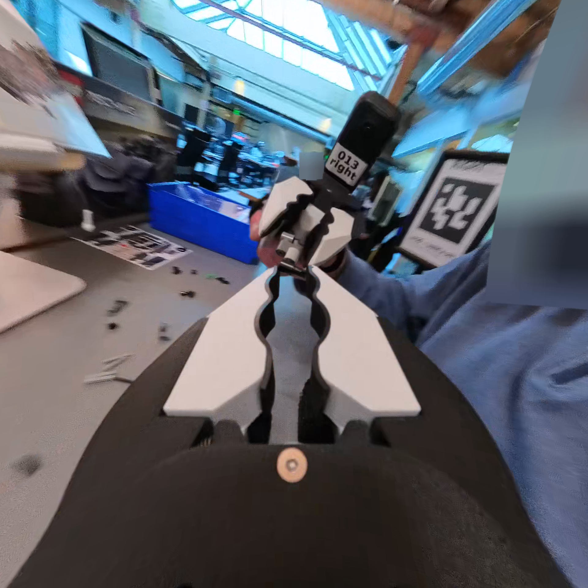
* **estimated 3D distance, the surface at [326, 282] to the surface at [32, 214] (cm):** 61
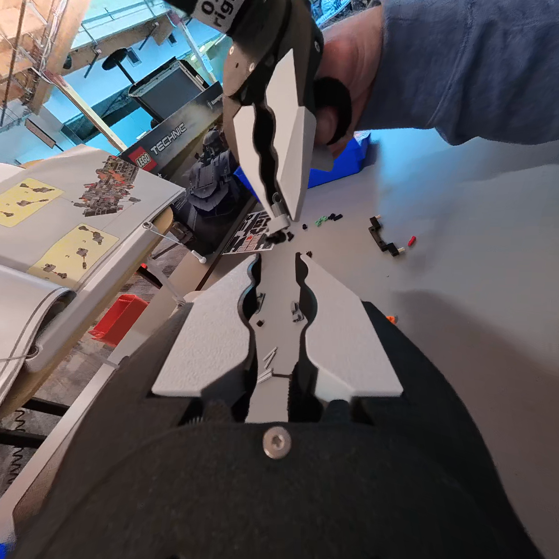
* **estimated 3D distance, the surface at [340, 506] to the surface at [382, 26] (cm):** 28
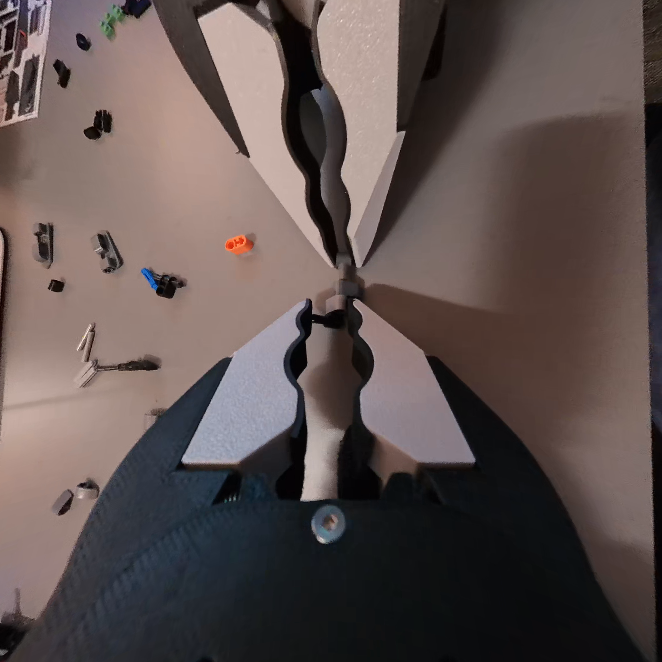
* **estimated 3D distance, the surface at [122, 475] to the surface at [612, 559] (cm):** 18
